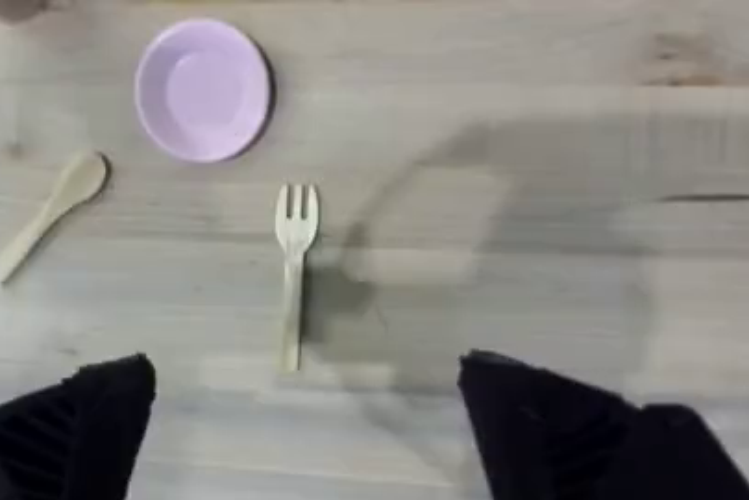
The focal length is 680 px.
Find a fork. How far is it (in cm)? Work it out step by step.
Position in the image: (293, 278)
Endpoints: (297, 184), (297, 369)
Span in pixels = 369 - 184 = 185 px
Real span ≈ 11.1 cm
Depth = focal length × real span / span in pixels = 680 × 11.1 / 185 = 40.8 cm
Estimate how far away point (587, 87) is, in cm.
36.3
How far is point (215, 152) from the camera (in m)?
0.39
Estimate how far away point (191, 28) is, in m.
0.38
